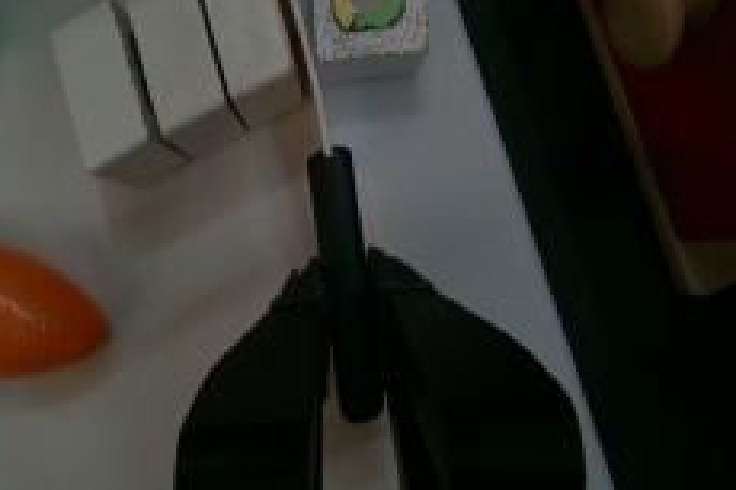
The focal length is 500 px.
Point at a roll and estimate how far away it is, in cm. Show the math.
Position in the image: (174, 65)
Edges: (145, 74), (212, 53)
Size in pixels = sqrt((212 - 145)^2 + (74 - 53)^2) = 70 px
Actual size ≈ 2.2 cm
Depth = focal length * actual size / size in pixels = 500 * 2.2 / 70 = 15.7 cm
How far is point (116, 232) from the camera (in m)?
0.211
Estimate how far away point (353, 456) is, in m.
0.199
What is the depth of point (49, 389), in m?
0.208
